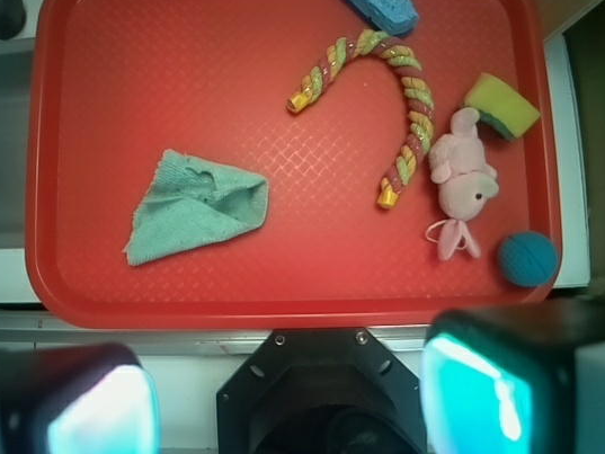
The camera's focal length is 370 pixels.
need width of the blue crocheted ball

4.4 cm

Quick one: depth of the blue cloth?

28.1 cm

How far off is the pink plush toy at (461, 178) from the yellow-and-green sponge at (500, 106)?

6.6 cm

